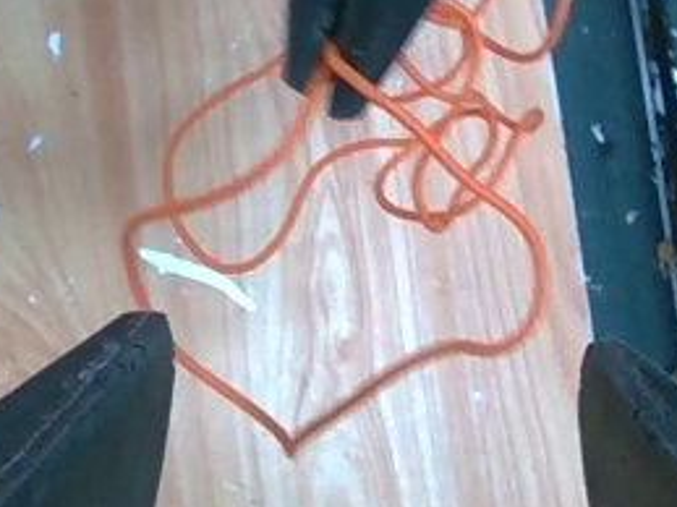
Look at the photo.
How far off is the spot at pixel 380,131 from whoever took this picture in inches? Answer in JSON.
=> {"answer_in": 12}
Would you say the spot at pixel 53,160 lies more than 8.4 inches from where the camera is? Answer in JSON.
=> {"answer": true}
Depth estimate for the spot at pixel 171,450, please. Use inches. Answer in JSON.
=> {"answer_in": 12}
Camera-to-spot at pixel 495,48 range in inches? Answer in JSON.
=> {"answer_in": 13}
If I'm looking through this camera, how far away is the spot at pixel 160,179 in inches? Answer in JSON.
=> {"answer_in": 12}
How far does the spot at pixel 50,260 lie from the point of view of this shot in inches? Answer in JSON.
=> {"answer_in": 12}
